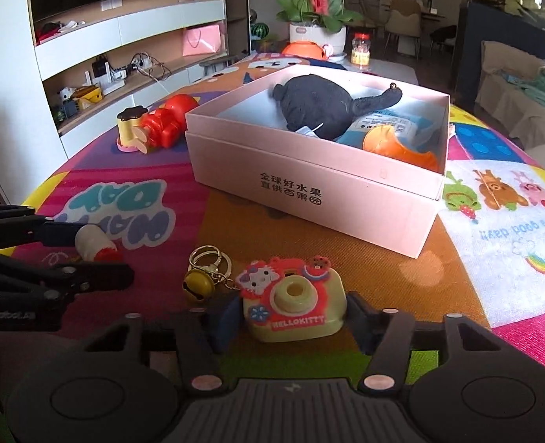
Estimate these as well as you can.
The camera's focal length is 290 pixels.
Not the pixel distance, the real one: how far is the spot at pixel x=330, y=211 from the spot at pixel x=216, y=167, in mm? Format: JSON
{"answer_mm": 98}
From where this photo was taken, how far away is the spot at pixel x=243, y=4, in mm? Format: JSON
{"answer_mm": 2268}
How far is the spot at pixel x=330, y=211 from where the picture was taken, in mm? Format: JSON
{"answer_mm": 196}
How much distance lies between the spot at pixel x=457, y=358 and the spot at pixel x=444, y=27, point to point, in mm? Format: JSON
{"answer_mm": 4253}
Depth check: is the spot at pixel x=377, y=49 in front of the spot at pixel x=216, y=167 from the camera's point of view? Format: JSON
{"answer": false}
